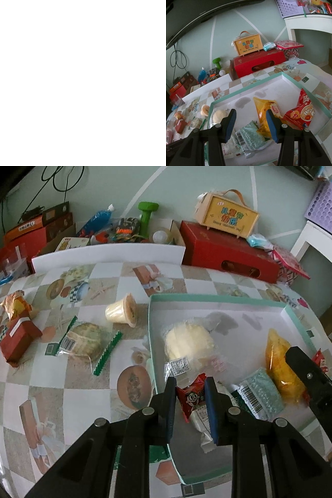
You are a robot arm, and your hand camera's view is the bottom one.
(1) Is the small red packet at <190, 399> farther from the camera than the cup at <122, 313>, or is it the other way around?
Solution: The cup
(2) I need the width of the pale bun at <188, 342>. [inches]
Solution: 2.0 in
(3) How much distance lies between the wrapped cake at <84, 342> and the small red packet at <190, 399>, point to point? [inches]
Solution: 5.3 in
